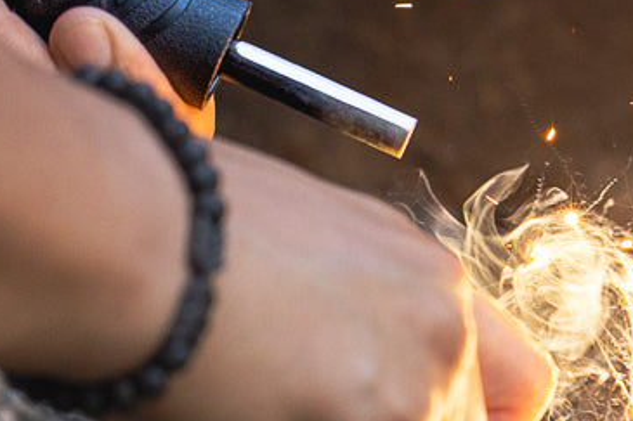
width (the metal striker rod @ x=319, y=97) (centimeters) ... 1.1
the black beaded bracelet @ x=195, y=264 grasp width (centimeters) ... 5.6
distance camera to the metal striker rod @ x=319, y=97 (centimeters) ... 55.4
